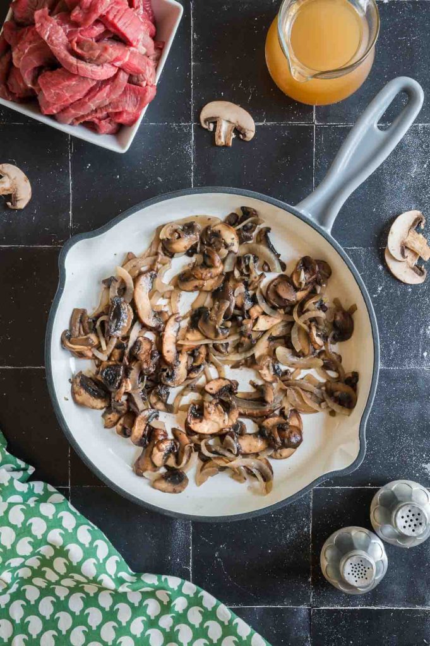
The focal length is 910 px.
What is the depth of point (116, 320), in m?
0.695
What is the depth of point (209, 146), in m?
0.726
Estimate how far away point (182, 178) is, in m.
0.727
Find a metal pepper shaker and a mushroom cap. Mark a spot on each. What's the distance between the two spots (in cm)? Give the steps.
Metal pepper shaker: at (353, 560), depth ≈ 71.4 cm
Mushroom cap: at (228, 116), depth ≈ 72.0 cm
Difference in the image plane ≈ 36.3 cm
Depth difference = 72.0 − 71.4 = 0.6 cm
Straight-line distance = √(difference in the image plane² + depth difference²) = √(36.3² + 0.6²) = 36.3 cm
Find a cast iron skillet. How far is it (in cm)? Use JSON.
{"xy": [291, 241], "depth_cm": 71.7}
